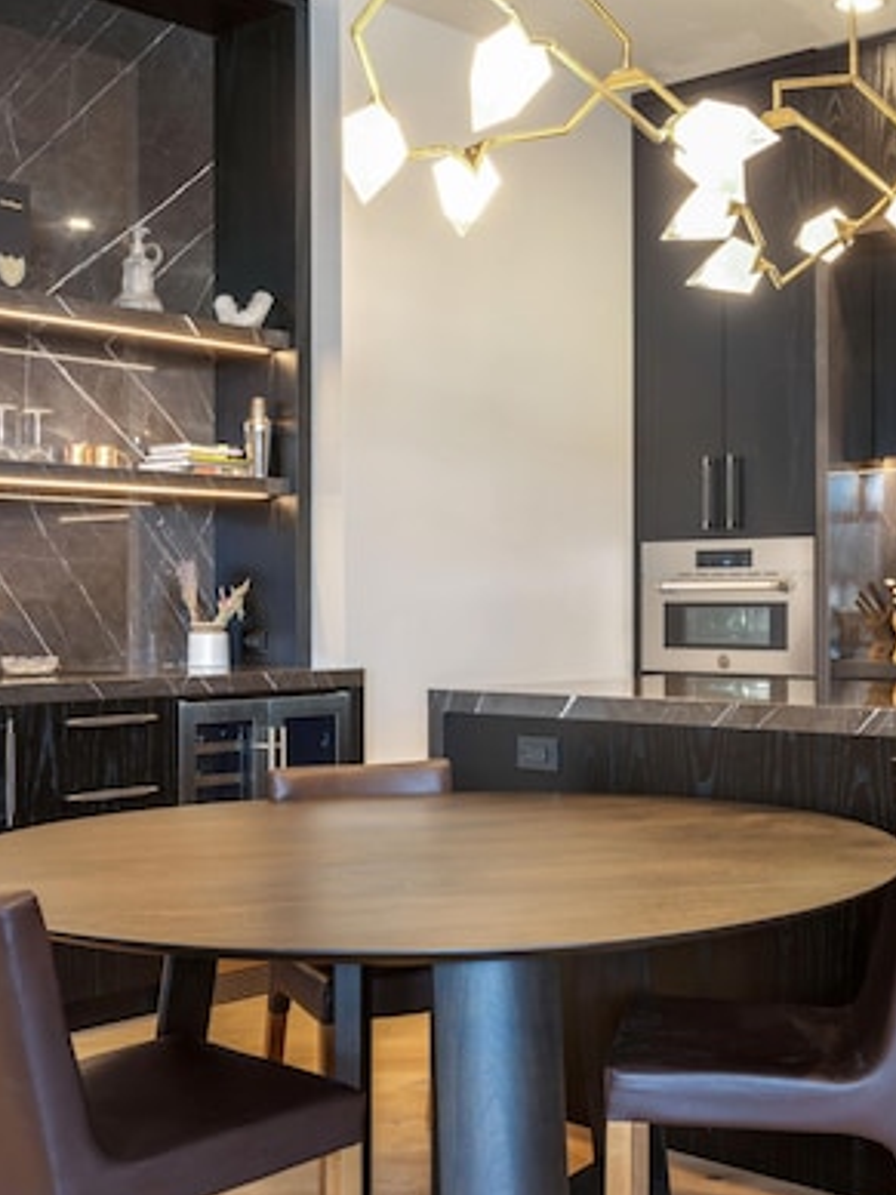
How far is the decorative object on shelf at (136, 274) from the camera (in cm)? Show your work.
Endpoints: (142, 224), (126, 309)
Physical span ≈ 23.8 cm
Span in the image = √((142 - 126)² + (309 - 224)²) = 86 px
Focal length ≈ 1590 px
Depth = focal length × physical span / span in the image = 1590 × 23.8 / 86 = 440.0 cm
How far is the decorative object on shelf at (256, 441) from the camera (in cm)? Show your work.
Endpoints: (258, 395), (258, 478)
Physical span ≈ 23.5 cm
Span in the image = 478 - 395 = 83 px
Depth = focal length × physical span / span in the image = 1590 × 23.5 / 83 = 450.2 cm
